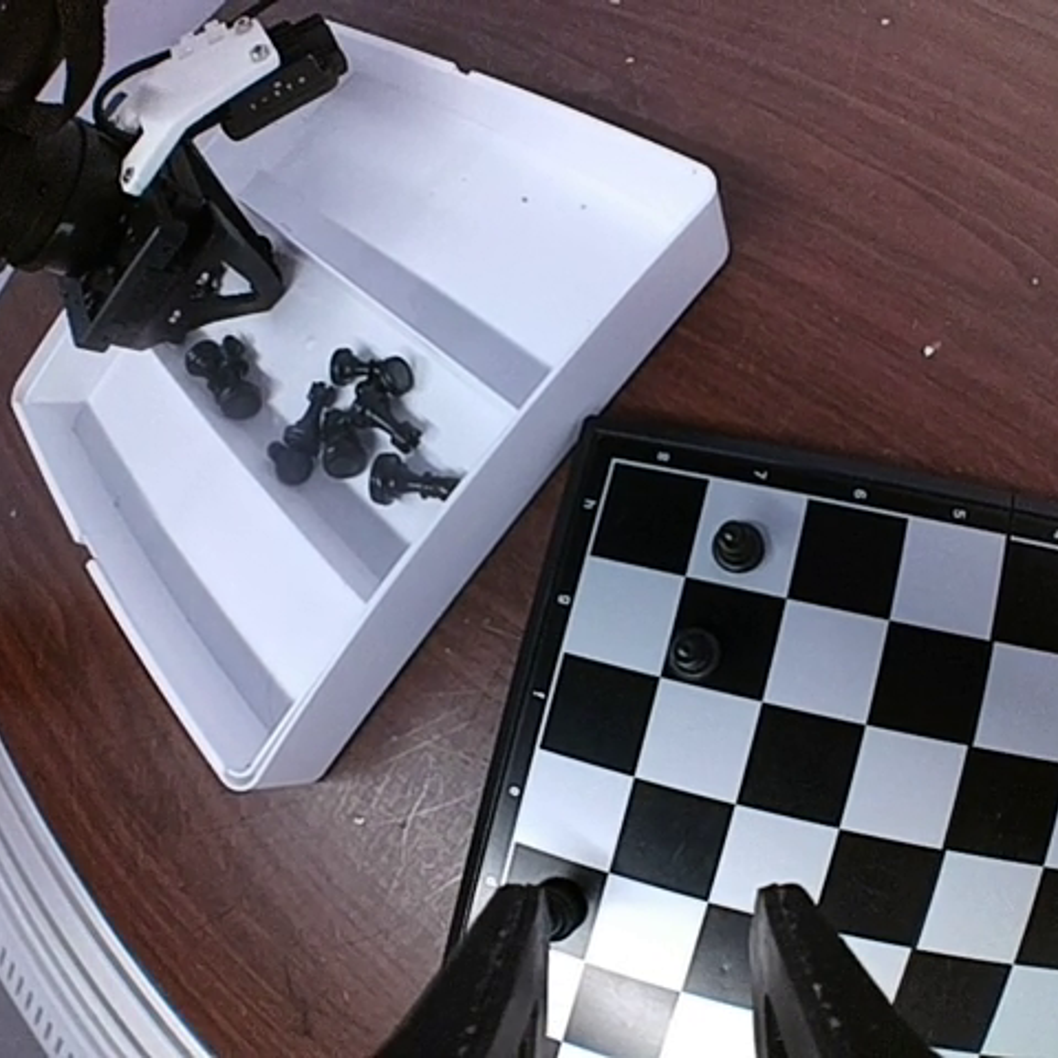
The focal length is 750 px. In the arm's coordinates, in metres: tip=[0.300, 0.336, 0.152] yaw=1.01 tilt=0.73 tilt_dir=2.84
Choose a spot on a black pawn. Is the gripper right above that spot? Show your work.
Black pawn: at (741, 545)
Going straight down, the gripper lands at: (745, 821)
Offset right in the picture: about 0.003 m
Offset up in the picture: about 0.081 m
Picture right, in the arm's axes = (cos(yaw), sin(yaw)) = (cos(1.01), sin(1.01)) = (0.532, 0.847)
Picture up, in the arm's axes = (-sin(yaw), cos(yaw)) = (-0.847, 0.532)
Move = offset right * picture right + offset up * picture up = 0.003 * (0.532, 0.847) + 0.081 * (-0.847, 0.532) = (-0.067, 0.046) m
Target = tip + move = (0.300, 0.336) + (-0.067, 0.046) = (0.233, 0.382) m
Length of the move = sqrt((-0.067)^2 + 0.046^2) = 0.081 m
Lined up (within 0.02 m)? 0.081 >= 0.02, so no
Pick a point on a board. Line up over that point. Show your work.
Board: at (962, 695)
Going straight down, the gripper lands at: (745, 821)
Offset right in the picture: about 0.066 m
Offset up in the picture: about 0.033 m
Picture right, in the arm's axes = (cos(yaw), sin(yaw)) = (cos(1.01), sin(1.01)) = (0.532, 0.847)
Picture up, in the arm's axes = (-sin(yaw), cos(yaw)) = (-0.847, 0.532)
Move = offset right * picture right + offset up * picture up = 0.066 * (0.532, 0.847) + 0.033 * (-0.847, 0.532) = (0.007, 0.073) m
Target = tip + move = (0.300, 0.336) + (0.007, 0.073) = (0.307, 0.409) m
Length of the move = sqrt(0.007^2 + 0.073^2) = 0.073 m
Lined up before moving (within 0.02 m)? 0.073 >= 0.02, so no
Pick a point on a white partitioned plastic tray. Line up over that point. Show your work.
White partitioned plastic tray: at (472, 230)
Going straight down, the gripper lands at: (745, 821)
Offset right in the picture: about -0.102 m
Offset up in the picture: about 0.231 m
Picture right, in the arm's axes = (cos(yaw), sin(yaw)) = (cos(1.01), sin(1.01)) = (0.532, 0.847)
Picture up, in the arm's axes = (-sin(yaw), cos(yaw)) = (-0.847, 0.532)
Move = offset right * picture right + offset up * picture up = -0.102 * (0.532, 0.847) + 0.231 * (-0.847, 0.532) = (-0.250, 0.036) m
Target = tip + move = (0.300, 0.336) + (-0.250, 0.036) = (0.050, 0.372) m
Length of the move = sqrt((-0.250)^2 + 0.036^2) = 0.253 m
Lined up before moving (within 0.02 m)? 0.253 >= 0.02, so no
